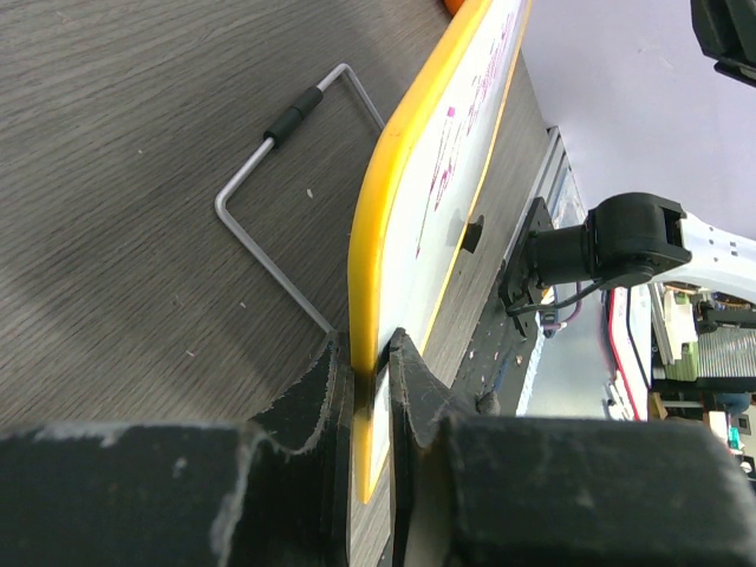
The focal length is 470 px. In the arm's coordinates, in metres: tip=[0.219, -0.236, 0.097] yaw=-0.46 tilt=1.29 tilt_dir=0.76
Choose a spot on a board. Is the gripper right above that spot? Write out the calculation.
Board: pixel (397, 191)
Spot straight below the gripper: (215, 358)
Offset right in the picture ≈ -0.051 m (measured parallel to the ground, though from here the point appears right of the landing spot)
Offset up in the picture ≈ 0.018 m
Picture right, in the arm's axes = (cos(yaw), sin(yaw)) = (cos(-0.46), sin(-0.46)) = (0.896, -0.444)
Picture up, in the arm's axes = (-sin(yaw), cos(yaw)) = (0.444, 0.896)
Move = offset right * picture right + offset up * picture up = -0.051 * (0.896, -0.444) + 0.018 * (0.444, 0.896) = (-0.038, 0.039) m
Goal = tip + move = (0.219, -0.236) + (-0.038, 0.039) = (0.181, -0.197) m
Distance to move = sqrt((-0.038)^2 + 0.039^2) = 0.054 m
Lined up (within 0.02 m)? 0.054 >= 0.02, so no
